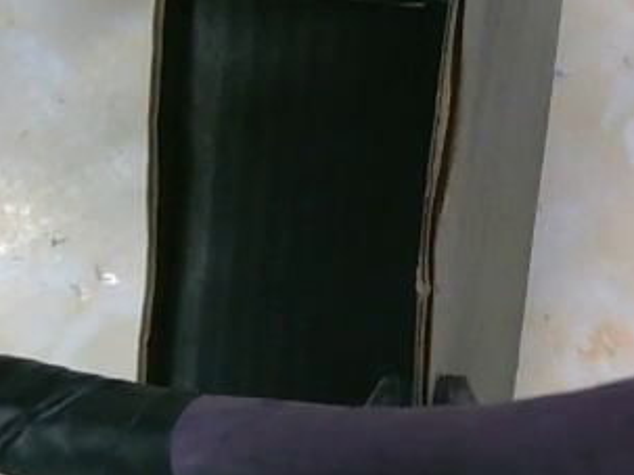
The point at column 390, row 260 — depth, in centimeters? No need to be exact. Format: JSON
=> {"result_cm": 22}
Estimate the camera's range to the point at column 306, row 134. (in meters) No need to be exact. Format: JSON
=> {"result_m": 0.21}
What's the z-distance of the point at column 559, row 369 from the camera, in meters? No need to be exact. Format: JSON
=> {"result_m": 0.23}
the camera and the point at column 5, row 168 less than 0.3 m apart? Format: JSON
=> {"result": true}
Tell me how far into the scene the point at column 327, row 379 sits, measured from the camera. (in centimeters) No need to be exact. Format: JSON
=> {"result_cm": 22}
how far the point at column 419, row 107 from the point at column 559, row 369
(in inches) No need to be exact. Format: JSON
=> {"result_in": 3}
